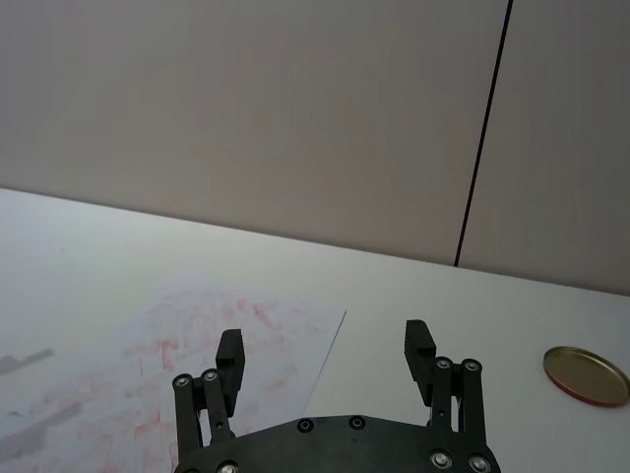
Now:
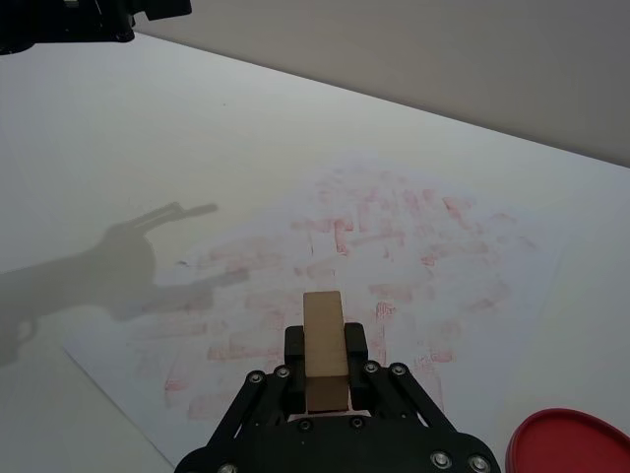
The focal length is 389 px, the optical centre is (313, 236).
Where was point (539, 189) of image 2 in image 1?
[325, 284]
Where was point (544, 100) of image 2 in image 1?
[323, 215]
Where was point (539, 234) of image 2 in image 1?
[322, 319]
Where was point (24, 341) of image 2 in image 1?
out of view
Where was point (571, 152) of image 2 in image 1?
[350, 249]
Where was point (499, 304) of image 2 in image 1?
[289, 382]
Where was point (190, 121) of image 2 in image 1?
[26, 271]
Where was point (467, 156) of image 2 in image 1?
[274, 265]
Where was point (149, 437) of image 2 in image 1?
out of view
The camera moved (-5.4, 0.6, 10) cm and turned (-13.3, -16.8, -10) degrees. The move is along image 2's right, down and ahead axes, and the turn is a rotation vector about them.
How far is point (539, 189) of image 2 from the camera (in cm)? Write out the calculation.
In image 1: (325, 284)
Lens distortion: small
With the camera's turn undone = (325, 284) rotated by (13.3, 16.8, 10) degrees = (442, 205)
Disparity in x = 442 - 539 = -97 px
Pixels from centre = 442 - 313 = 129 px
Depth = (focal length × move right - pixels from centre × move ahead) / disparity = (389 × (-5.4) - 129 × 10) / (-97) = (-2100.6 - 1290) / (-97) = -3390.6 / (-97) = 35.0 cm
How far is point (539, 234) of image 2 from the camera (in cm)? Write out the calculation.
In image 1: (322, 319)
Lens distortion: small
With the camera's turn undone = (322, 319) rotated by (13.3, 16.8, 10) degrees = (431, 240)
Disparity in x = 431 - 539 = -108 px
Pixels from centre = 431 - 313 = 118 px
Depth = (focal length × move right - pixels from centre × move ahead) / disparity = (389 × (-5.4) - 118 × 10) / (-108) = (-2100.6 - 1180) / (-108) = -3280.6 / (-108) = 30.4 cm
